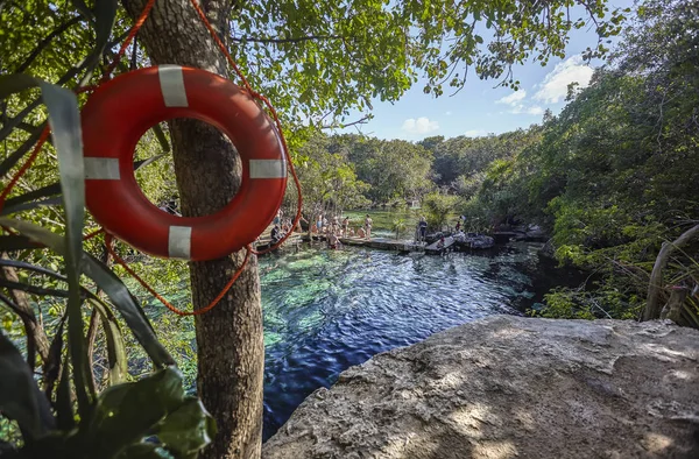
**If I'm looking through this camera, how far away is the large green leaf at x=72, y=219?
[A] 3260 mm
[B] 432 mm
[C] 1662 mm
[D] 847 mm**
D

**Please report the distance between the lens and the red and white life ring.
[A] 2877 mm
[B] 4489 mm
[C] 1182 mm
[D] 1844 mm**
C

**The spot at pixel x=159, y=387 or the spot at pixel x=170, y=13: which one is nearer the camera?
[A] the spot at pixel x=159, y=387
[B] the spot at pixel x=170, y=13**
A

**The spot at pixel x=239, y=179 — depth?
[A] 4849 mm
[B] 2484 mm
[C] 9465 mm
[D] 1272 mm**
D

